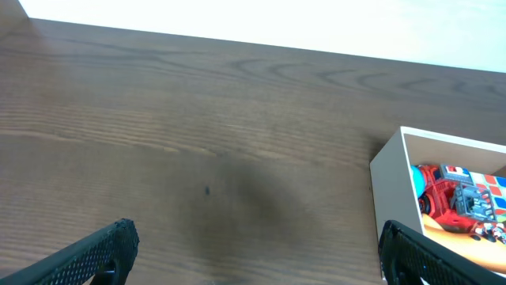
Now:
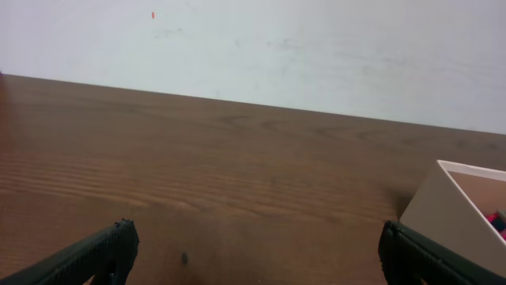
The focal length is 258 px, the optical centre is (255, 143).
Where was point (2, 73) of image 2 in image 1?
[30, 17]
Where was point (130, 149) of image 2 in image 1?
[157, 100]
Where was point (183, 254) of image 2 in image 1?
[206, 187]
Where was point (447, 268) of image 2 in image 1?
on the gripper
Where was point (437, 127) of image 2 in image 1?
[441, 66]
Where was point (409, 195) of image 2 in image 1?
[382, 143]
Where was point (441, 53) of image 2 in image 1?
out of view
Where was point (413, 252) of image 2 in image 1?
on the gripper
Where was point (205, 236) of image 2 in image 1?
[220, 175]
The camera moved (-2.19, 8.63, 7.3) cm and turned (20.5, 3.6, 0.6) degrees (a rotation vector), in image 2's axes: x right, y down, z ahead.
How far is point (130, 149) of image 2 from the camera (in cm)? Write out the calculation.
Match in image 1: (157, 100)
Lens distortion: small
Without the rotation = (157, 100) rotated by (-20.5, -3.6, -0.6) degrees = (137, 195)
Parallax in y = 195 - 149 = 46 px
Pixels from centre = 195 - 143 = 52 px
Depth = (focal length * move down - pixels from centre * move ahead) / parallax = (258 * 8.63 - 52 * 7.3) / 46 = (2226.54 - 379.6) / 46 = 1846.94 / 46 = 40.2 cm
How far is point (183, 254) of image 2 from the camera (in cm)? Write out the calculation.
Match in image 1: (206, 187)
Lens distortion: small
Without the rotation = (206, 187) rotated by (-20.5, -3.6, -0.6) degrees = (182, 295)
Parallax in y = 295 - 254 = 41 px
Pixels from centre = 295 - 143 = 152 px
Depth = (focal length * move down - pixels from centre * move ahead) / parallax = (258 * 8.63 - 152 * 7.3) / 41 = (2226.54 - 1109.6) / 41 = 1116.94 / 41 = 27.2 cm
